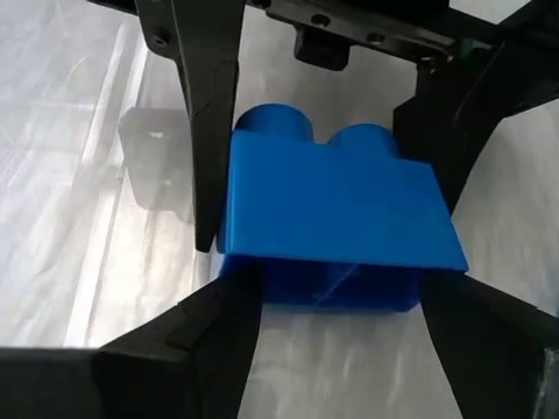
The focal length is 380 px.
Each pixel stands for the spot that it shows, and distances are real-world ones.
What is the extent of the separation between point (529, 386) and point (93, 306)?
0.111m

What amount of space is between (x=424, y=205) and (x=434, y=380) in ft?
0.194

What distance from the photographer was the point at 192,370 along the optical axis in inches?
2.32

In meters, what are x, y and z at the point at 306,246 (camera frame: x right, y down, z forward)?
(0.007, 0.009, 0.091)

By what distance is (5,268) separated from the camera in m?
0.116

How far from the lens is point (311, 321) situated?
0.399 ft

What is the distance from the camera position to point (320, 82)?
0.578 ft

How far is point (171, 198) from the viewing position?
0.135 meters

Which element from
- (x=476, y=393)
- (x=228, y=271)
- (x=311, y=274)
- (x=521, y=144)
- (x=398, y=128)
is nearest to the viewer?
(x=476, y=393)

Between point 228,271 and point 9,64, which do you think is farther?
point 9,64

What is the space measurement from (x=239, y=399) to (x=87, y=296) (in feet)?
0.196

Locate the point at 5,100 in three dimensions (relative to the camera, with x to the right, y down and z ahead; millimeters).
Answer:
(-102, -41, 144)

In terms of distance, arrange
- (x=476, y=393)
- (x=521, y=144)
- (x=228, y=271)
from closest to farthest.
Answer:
(x=476, y=393)
(x=228, y=271)
(x=521, y=144)

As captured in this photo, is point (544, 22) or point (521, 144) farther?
point (521, 144)

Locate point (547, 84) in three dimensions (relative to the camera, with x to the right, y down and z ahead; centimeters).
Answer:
(9.0, -4.2, 12.1)

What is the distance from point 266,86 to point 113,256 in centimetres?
9.6

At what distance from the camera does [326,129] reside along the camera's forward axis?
0.533ft

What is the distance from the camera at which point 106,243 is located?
0.124 m

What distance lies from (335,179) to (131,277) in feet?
0.232

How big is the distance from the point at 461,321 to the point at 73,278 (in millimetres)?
109

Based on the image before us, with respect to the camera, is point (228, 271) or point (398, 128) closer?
point (228, 271)

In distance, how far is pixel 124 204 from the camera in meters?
0.131

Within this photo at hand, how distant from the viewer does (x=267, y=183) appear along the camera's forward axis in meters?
0.099
